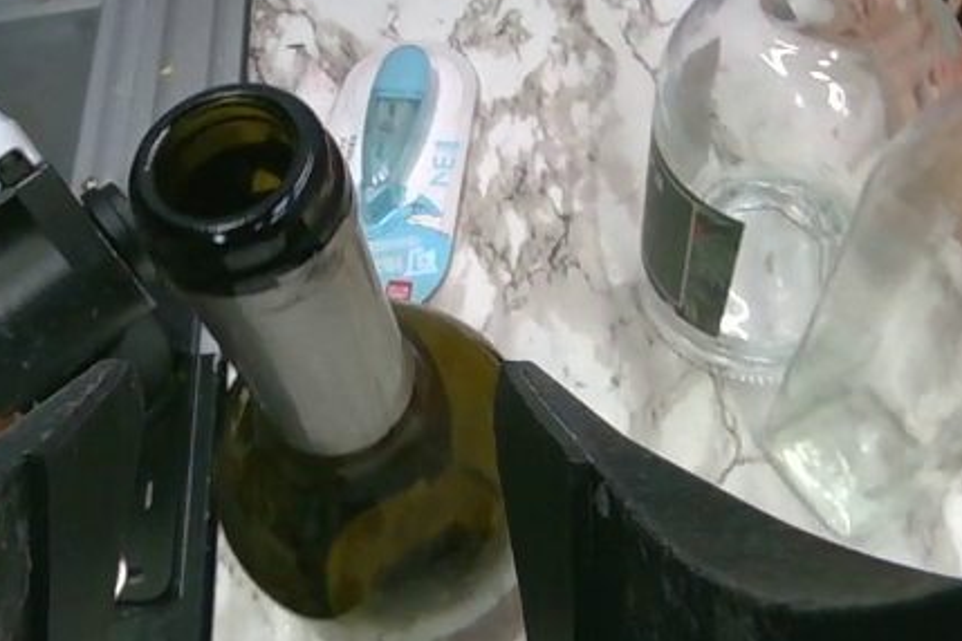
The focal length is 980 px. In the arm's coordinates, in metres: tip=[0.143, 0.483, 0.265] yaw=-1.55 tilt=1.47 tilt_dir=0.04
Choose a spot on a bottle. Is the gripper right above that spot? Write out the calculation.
Bottle: pixel (353, 465)
Going straight down, the gripper lands at: (321, 380)
Error right in the picture ≈ 0.000 m
Error up in the picture ≈ -0.001 m
Picture right, in the arm's axes = (cos(yaw), sin(yaw)) = (cos(-1.55), sin(-1.55)) = (0.021, -1.000)
Picture up, in the arm's axes = (-sin(yaw), cos(yaw)) = (1.000, 0.021)
Move = error right · picture right + error up · picture up = 0.000 · (0.021, -1.000) + (-0.001) · (1.000, 0.021) = (-0.001, 0.000) m
New position = tip + move = (0.143, 0.483) + (-0.001, 0.000) = (0.142, 0.483) m
Length of the move = √((-0.001)² + 0.000²) = 0.001 m
Lined up (within 0.02 m)? 0.001 < 0.02, so yes
